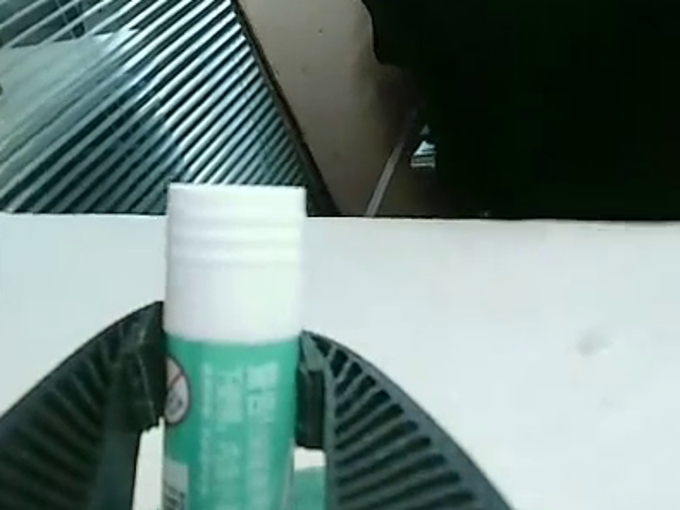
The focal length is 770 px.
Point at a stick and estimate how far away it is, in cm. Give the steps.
Pixel: (231, 373)
Edges: (165, 406), (294, 409)
Apparent size = √((294 − 165)² + (409 − 406)²) = 129 px
Real size ≈ 2.1 cm
Depth = focal length × real size / apparent size = 770 × 2.1 / 129 = 12.5 cm
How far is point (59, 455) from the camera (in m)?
0.097
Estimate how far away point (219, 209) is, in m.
0.123
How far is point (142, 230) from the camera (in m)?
0.508
